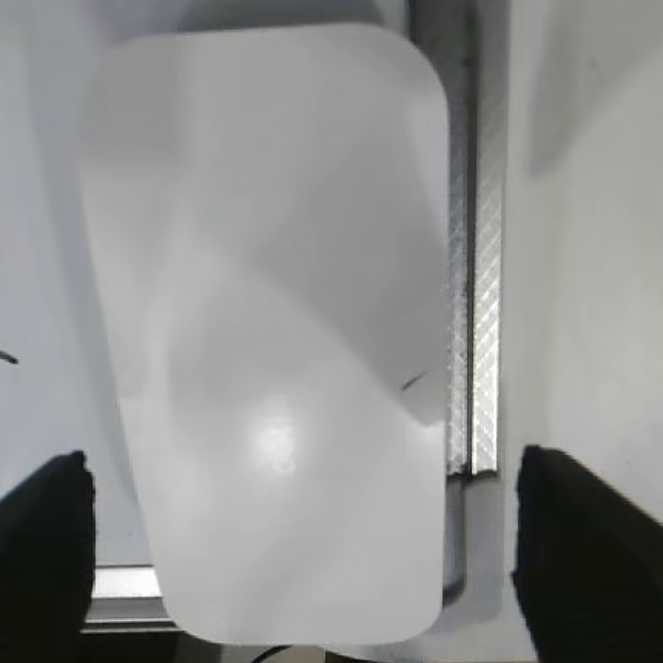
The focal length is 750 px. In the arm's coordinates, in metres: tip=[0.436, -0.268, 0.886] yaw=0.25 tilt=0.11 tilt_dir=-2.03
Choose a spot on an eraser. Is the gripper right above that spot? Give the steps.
Eraser: at (273, 324)
Spot straight below the gripper: (307, 426)
Error right in the image ≈ -0.006 m
Error up in the image ≈ 0.020 m
Image right, in the arm's axes = (cos(yaw), sin(yaw)) = (cos(0.25), sin(0.25)) = (0.969, 0.247)
Image up, in the arm's axes = (-sin(yaw), cos(yaw)) = (-0.247, 0.969)
Move = error right * image right + error up * image up = -0.006 * (0.969, 0.247) + 0.020 * (-0.247, 0.969) = (-0.011, 0.018) m
New position = tip + move = (0.436, -0.268) + (-0.011, 0.018) = (0.425, -0.250) m
Distance to move = sqrt((-0.011)^2 + 0.018^2) = 0.021 m
Lined up (within 0.02 m)? 0.021 >= 0.02, so no
